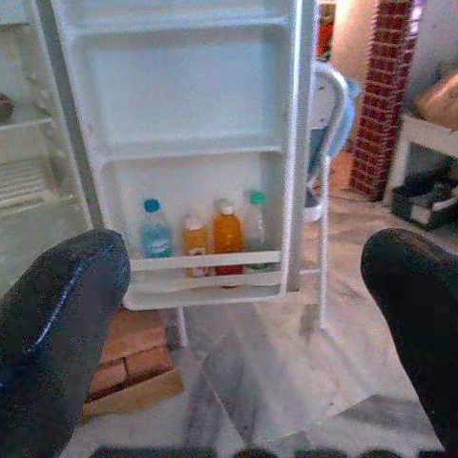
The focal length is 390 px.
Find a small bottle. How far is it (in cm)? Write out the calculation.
Position in the image: (156, 233)
Endpoints: (152, 198), (157, 256)
Size in pixels = √((157 − 152)² + (256 − 198)²) = 58 px
True size ≈ 11.9 cm
Depth = focal length × true size ÷ size in pixels = 390 × 11.9 ÷ 58 = 80.0 cm
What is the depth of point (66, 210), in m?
0.803
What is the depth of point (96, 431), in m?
0.918
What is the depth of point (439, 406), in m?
0.074
